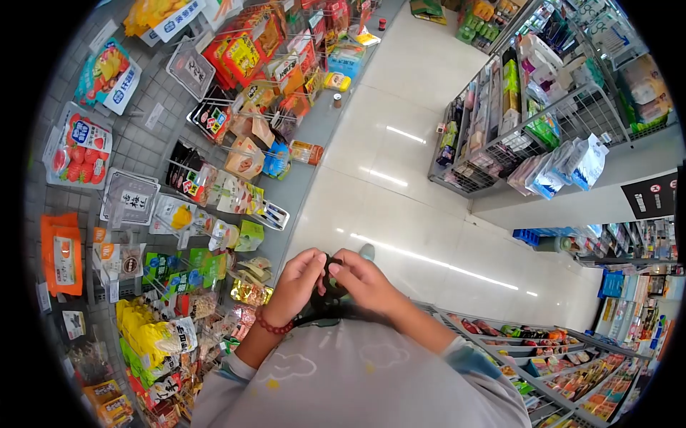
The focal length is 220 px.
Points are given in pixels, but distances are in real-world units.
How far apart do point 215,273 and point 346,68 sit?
1.63 meters

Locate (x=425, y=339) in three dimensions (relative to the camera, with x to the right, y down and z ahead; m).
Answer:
(0.119, 0.224, 0.333)

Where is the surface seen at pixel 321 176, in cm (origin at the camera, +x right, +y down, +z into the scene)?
(-25.8, -25.9, 147.5)

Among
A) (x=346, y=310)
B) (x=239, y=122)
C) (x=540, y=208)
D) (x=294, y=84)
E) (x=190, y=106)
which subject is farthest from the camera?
(x=540, y=208)

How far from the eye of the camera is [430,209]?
1549 millimetres

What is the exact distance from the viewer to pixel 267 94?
87.7cm

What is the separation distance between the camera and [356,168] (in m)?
1.50

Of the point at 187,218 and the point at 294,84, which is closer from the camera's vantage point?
the point at 187,218

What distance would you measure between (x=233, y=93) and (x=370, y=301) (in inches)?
36.93

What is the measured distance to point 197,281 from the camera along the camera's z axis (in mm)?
629

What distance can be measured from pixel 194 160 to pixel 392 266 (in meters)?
1.35

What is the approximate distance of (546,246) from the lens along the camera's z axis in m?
1.56

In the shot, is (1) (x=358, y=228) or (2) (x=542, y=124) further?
(1) (x=358, y=228)

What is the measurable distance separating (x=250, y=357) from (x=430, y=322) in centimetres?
32.1

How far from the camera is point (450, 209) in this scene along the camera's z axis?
1.55 meters

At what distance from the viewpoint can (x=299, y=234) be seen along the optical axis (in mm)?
1437

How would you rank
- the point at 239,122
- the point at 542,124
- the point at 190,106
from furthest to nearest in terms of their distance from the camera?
the point at 239,122
the point at 542,124
the point at 190,106

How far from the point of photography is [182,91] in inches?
19.87

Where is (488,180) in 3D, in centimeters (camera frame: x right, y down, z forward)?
(85.2, -22.2, 125.0)

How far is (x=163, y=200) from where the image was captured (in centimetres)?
51.6

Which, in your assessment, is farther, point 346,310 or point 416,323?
point 346,310

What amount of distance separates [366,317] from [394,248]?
1.20m

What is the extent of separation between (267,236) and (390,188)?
893 millimetres
